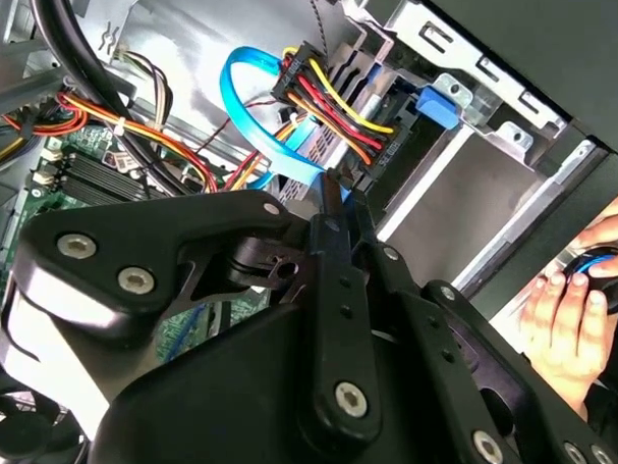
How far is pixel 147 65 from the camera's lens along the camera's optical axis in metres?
0.246

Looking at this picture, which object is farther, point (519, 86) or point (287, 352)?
point (519, 86)

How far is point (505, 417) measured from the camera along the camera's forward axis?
96 millimetres

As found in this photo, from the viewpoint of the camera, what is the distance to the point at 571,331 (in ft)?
1.260

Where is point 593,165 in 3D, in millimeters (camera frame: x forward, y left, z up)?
(161, -114, 27)

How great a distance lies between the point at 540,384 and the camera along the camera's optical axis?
0.310ft

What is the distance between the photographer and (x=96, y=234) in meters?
0.075

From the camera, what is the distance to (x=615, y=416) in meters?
0.593

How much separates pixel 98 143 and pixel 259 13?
14.9cm

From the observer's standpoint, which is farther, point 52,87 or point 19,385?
point 19,385

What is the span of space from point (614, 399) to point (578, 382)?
0.268m

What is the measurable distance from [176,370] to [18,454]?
1.067ft

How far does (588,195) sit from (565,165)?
0.016m

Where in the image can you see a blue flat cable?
(233,100)

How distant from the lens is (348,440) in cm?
5.9

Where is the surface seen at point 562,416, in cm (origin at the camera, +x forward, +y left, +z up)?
(8.7, -5.5, -4.0)

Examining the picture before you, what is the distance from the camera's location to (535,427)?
85mm

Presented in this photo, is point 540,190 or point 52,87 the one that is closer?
point 540,190
